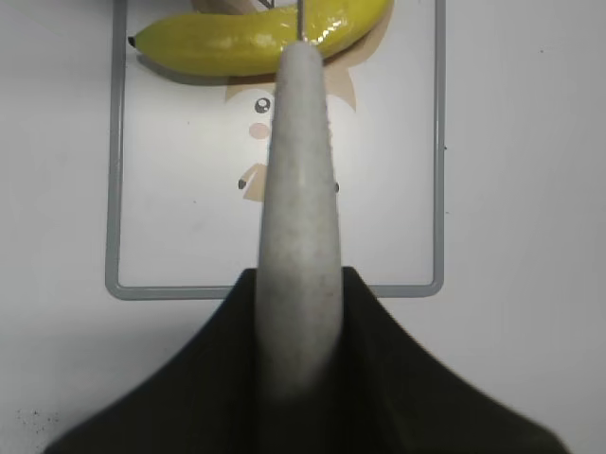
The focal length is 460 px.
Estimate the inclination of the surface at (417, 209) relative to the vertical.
90 deg
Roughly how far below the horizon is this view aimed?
82 deg
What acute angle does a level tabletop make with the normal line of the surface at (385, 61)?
90 deg
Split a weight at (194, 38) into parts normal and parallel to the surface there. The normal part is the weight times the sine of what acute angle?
89 deg
